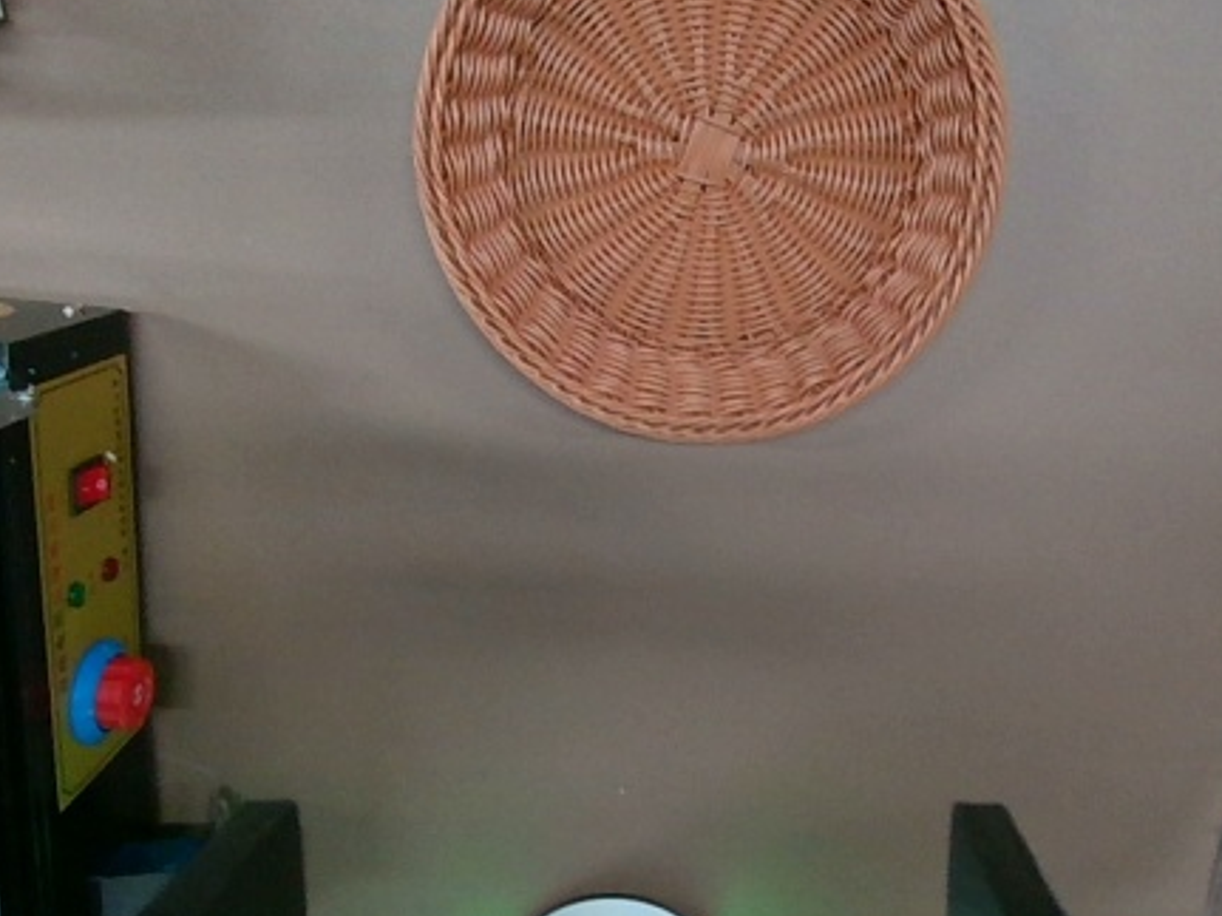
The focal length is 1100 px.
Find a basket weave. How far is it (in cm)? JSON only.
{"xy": [713, 140], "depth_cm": 57.9}
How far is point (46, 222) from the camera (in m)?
0.600
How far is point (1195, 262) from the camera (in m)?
0.618
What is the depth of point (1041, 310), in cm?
62.4
